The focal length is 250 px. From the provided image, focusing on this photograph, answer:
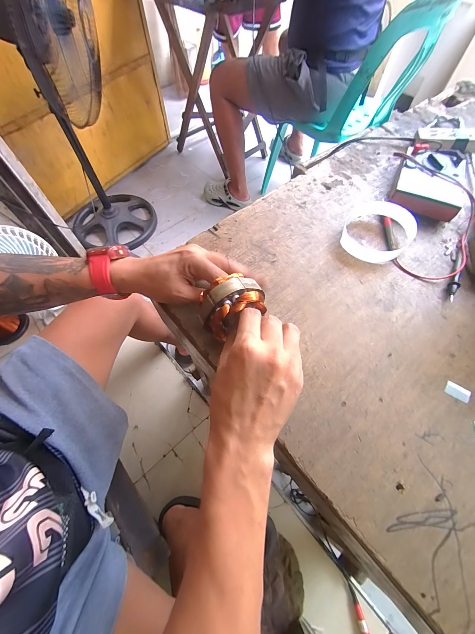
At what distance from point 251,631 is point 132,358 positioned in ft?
2.478

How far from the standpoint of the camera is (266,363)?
0.197 meters

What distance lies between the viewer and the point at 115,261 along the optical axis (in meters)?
0.306

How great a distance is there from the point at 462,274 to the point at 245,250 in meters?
0.314

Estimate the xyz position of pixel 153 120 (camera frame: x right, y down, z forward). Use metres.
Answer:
(-0.505, -1.164, 1.514)

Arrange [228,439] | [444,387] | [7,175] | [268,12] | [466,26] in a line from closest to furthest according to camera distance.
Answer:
[228,439]
[444,387]
[7,175]
[268,12]
[466,26]

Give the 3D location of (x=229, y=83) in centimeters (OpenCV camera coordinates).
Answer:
(-3.3, -90.8, 99.9)

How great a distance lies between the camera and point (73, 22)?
0.825 metres

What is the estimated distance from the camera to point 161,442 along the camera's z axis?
689 millimetres

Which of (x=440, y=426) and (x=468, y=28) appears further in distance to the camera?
(x=468, y=28)

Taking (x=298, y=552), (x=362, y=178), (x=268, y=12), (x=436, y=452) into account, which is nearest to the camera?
(x=436, y=452)

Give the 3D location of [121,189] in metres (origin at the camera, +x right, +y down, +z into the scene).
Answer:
(-0.687, -0.749, 1.481)

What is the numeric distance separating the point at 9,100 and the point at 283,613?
1.840m

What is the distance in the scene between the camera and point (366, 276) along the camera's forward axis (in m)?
0.362

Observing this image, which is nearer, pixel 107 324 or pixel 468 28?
pixel 107 324

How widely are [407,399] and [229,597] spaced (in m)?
0.250

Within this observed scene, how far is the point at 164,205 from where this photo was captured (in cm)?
148.3

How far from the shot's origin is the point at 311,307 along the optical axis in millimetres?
339

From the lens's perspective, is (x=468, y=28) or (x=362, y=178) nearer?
(x=362, y=178)

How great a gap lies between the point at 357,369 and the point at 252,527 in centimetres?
20.1

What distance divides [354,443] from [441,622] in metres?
0.137

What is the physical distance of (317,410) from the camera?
0.894 ft

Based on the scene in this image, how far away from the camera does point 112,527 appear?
1.230 ft
